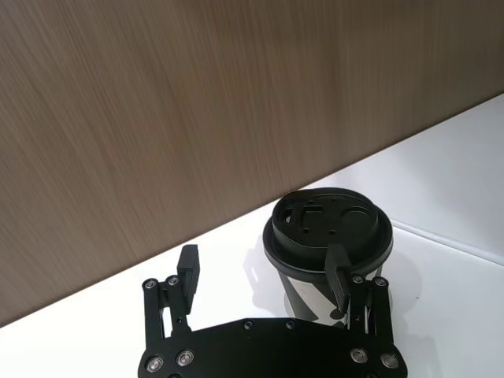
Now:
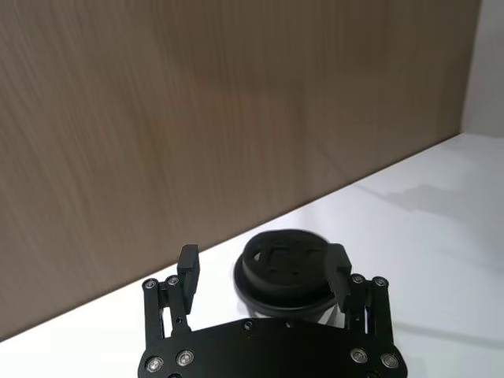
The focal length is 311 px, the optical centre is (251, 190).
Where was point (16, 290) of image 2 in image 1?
[53, 259]
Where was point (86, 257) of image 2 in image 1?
[116, 226]
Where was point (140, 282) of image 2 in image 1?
[172, 251]
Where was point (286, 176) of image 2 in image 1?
[320, 137]
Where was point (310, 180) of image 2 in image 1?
[347, 142]
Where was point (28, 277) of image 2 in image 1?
[63, 246]
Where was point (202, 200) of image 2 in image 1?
[231, 166]
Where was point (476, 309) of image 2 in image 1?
out of view
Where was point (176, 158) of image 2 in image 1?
[201, 121]
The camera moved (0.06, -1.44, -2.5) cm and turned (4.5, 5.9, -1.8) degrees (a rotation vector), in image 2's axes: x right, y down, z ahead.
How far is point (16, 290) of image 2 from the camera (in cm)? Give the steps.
Match in image 1: (53, 259)
Lens distortion: small
Without the rotation = (53, 259) rotated by (-4.5, -5.9, 1.8) degrees = (-3, 284)
Parallax in x = -3 - 16 = -19 px
Pixels from centre = -3 - 251 = -254 px
Depth = (focal length * move right - pixels from centre * move ahead) / parallax = (311 * 0.06 - (-254) * (-2.5)) / (-19) = (18.66 - 635) / (-19) = -616.34 / (-19) = 32.4 cm
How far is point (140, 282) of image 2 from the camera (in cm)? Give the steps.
Match in image 1: (172, 251)
Lens distortion: small
Without the rotation = (172, 251) rotated by (-4.5, -5.9, 1.8) degrees = (133, 276)
Parallax in x = 133 - 140 = -7 px, too small to triangulate
Depth by eye ~ 38.7 cm
